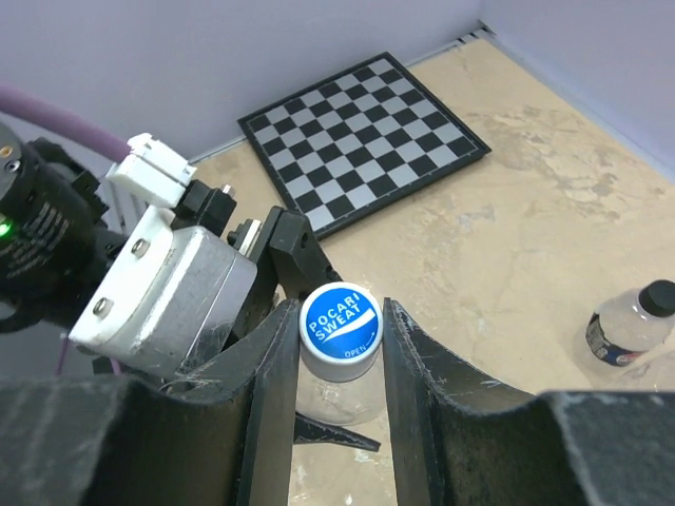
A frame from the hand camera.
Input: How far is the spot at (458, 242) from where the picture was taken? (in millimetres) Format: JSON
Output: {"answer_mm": 581}
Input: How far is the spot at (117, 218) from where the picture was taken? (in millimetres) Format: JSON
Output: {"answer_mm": 684}
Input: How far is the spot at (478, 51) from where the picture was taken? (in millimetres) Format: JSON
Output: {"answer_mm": 788}
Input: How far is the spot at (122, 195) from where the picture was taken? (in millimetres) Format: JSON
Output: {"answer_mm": 710}
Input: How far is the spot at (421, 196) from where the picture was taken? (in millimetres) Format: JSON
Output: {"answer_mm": 629}
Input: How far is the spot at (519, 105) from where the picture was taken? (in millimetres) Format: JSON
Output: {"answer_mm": 700}
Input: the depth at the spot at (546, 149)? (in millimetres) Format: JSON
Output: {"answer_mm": 645}
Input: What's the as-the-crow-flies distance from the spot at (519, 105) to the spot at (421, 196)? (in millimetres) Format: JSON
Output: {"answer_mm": 255}
